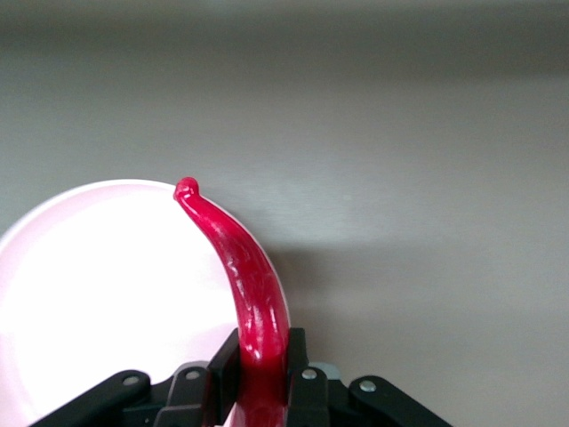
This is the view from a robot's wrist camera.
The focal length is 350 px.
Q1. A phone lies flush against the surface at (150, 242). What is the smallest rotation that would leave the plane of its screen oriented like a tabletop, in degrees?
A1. 6

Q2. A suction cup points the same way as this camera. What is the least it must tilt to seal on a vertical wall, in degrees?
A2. 85

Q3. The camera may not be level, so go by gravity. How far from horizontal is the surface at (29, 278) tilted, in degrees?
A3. 25

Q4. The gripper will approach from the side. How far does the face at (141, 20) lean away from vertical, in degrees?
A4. 90

